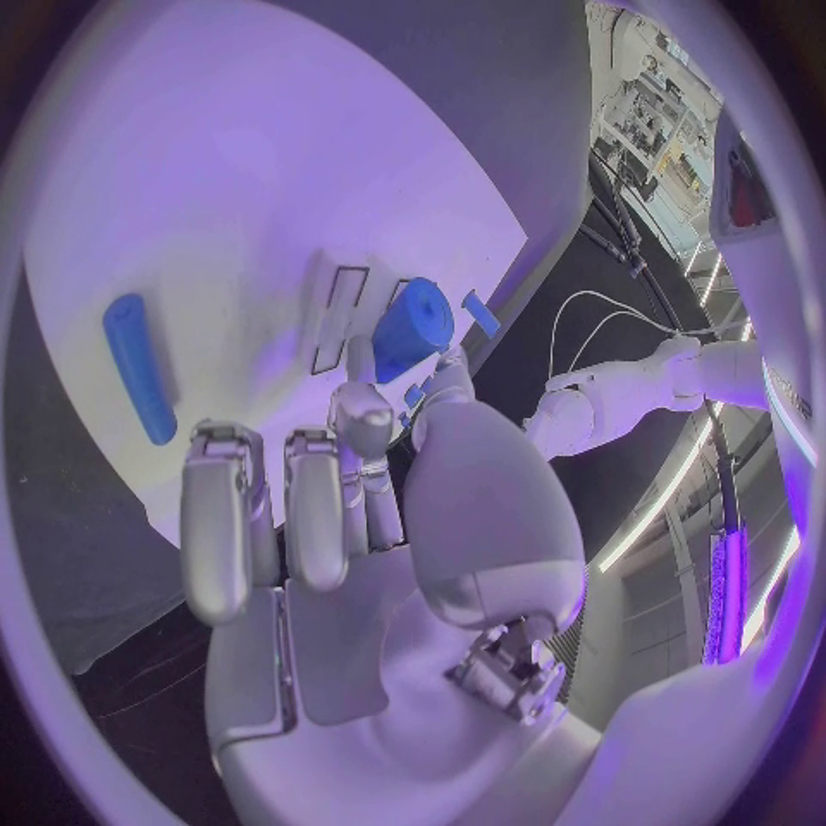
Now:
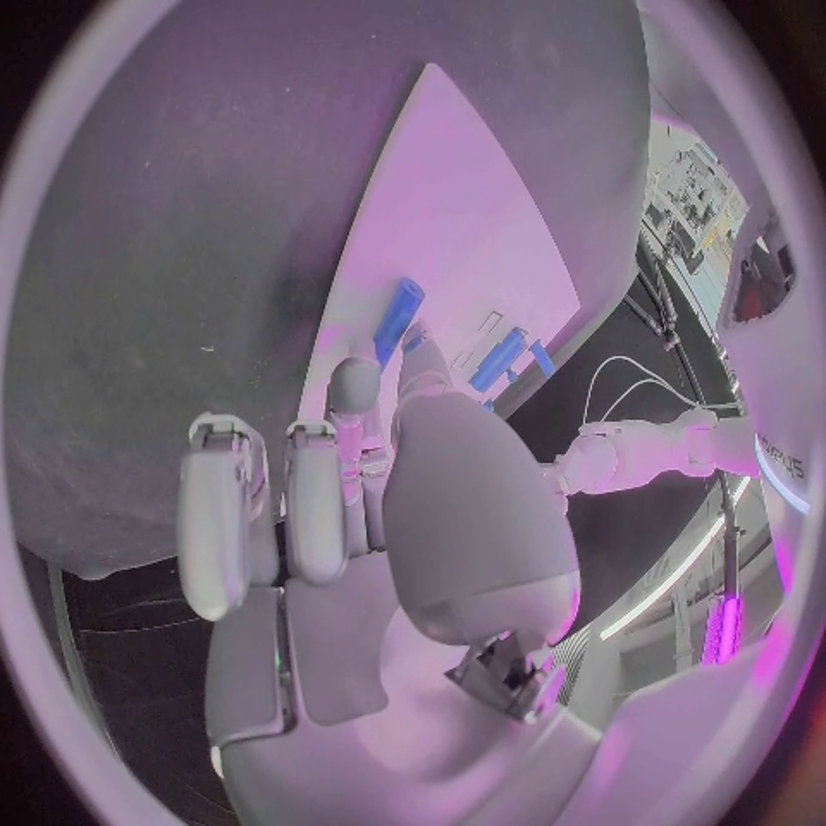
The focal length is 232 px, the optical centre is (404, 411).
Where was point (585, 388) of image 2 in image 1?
[548, 333]
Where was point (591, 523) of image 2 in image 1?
[573, 471]
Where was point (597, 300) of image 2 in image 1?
[550, 235]
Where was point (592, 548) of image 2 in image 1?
[578, 494]
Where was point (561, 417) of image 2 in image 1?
[526, 370]
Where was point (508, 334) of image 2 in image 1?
[398, 303]
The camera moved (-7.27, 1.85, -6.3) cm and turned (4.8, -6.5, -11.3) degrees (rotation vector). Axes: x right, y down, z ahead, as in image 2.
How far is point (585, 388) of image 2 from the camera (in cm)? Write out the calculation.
Same point in image 1: (548, 333)
Lens distortion: too large to triangulate
Depth by eye ≈ 62.1 cm
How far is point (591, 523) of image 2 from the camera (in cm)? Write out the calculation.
Same point in image 1: (573, 471)
Lens distortion: too large to triangulate
Depth by eye ≈ 78.4 cm
